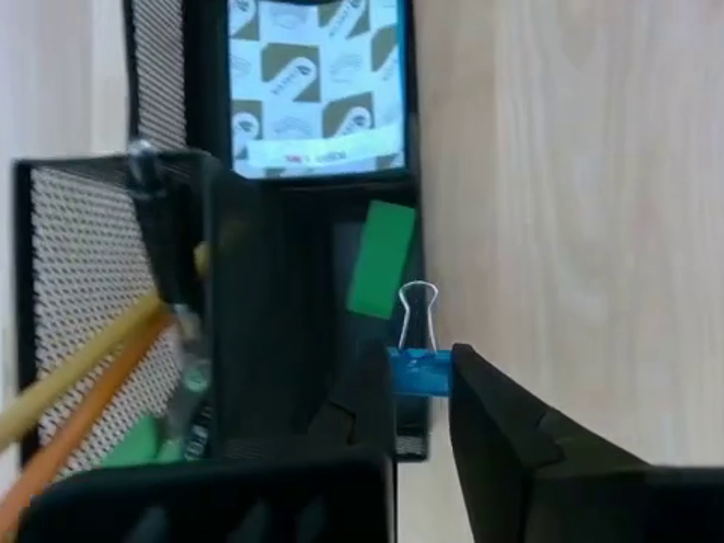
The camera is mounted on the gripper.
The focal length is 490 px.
the small green eraser near column 388, row 227 - width (meters)	0.018
the small green eraser near column 388, row 227 actual length (meters)	0.047
depth order the small green eraser near column 388, row 227 vs the small blue binder clip near column 421, row 364 - farther	small green eraser
